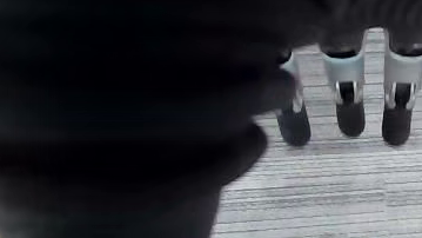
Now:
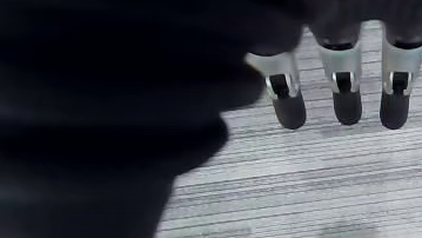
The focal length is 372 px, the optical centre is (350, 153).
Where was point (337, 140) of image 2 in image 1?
[303, 159]
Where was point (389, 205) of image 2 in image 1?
[348, 227]
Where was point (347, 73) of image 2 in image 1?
moved
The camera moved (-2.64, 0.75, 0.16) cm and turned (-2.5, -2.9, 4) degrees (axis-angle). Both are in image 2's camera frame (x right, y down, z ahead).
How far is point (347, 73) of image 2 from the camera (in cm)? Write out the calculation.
Same point in image 1: it moved, so can't triangulate
Depth: about 18.8 cm
